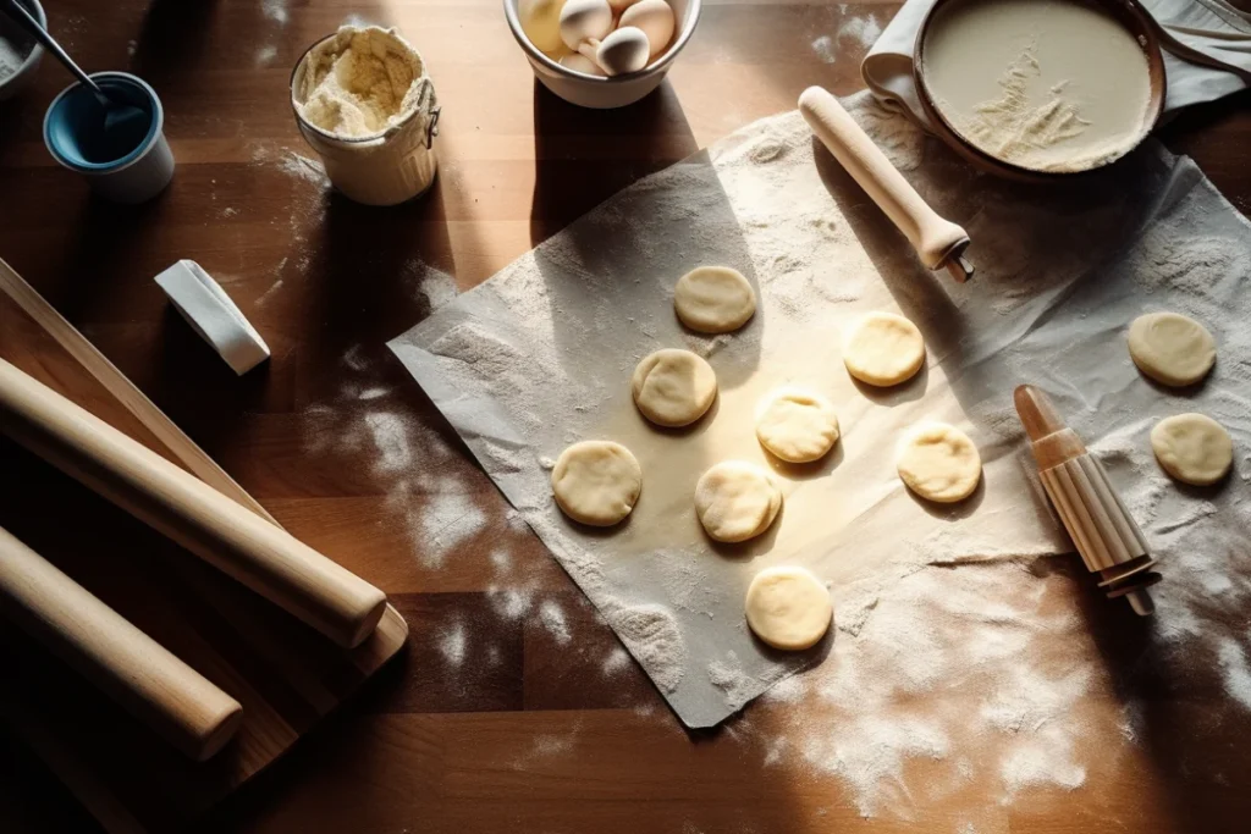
Operator: Compared to 86 millimetres, is the dough ball located at (596, 481) wider?
Robot: No.
Operator: Could you tell me how long the ribbed wooden rolling pin located at (1089, 503) is in the real world, in mm? Roughly is fine. Use a full sentence.
Robot: The physical length of the ribbed wooden rolling pin located at (1089, 503) comes to roughly 165 millimetres.
Operator: Can you tell how far the dough ball located at (596, 481) is from the camera, in mm? Roughly is fine. Use a full sentence.
Robot: The dough ball located at (596, 481) appears at a camera distance of 872 millimetres.
Operator: Before the grasp: does the ribbed wooden rolling pin located at (1089, 503) fit within a 20 millimetres grip aperture?
Robot: No.
Operator: Judging by the image, how wide do you think the small white container located at (378, 153) is, in mm? Roughly is fine. Use a full sentence.
Robot: A grasp on the small white container located at (378, 153) requires a jaw opening of about 105 millimetres.
